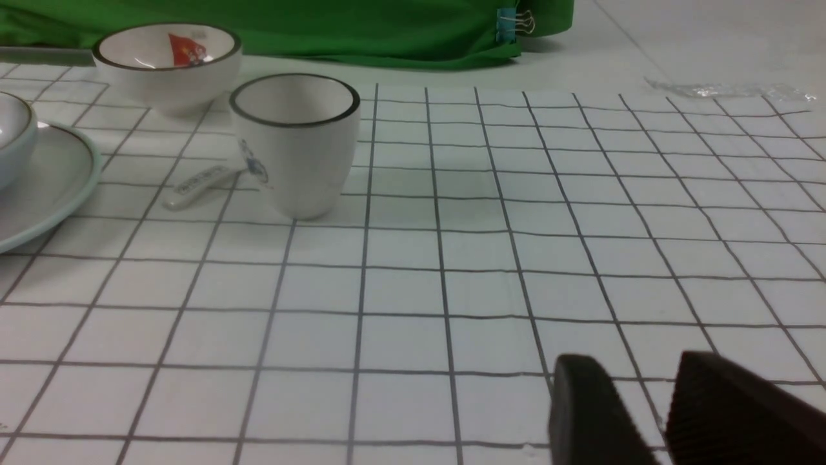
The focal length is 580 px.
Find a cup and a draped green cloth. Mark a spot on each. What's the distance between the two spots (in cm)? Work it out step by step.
Cup: at (293, 110), depth: about 39.7 cm
Draped green cloth: at (431, 34), depth: about 62.8 cm
Offset across the image: about 16.5 cm
Depth offset = 62.8 - 39.7 = 23.1 cm
Distance = sqrt(offset across the image^2 + depth offset^2) = sqrt(16.5^2 + 23.1^2) = 28.4 cm
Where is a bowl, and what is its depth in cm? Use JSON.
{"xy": [176, 84], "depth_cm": 45.9}
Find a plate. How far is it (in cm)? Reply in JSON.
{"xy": [55, 183], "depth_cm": 39.1}
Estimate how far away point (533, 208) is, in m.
0.43
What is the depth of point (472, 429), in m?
0.28
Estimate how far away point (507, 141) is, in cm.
50.9
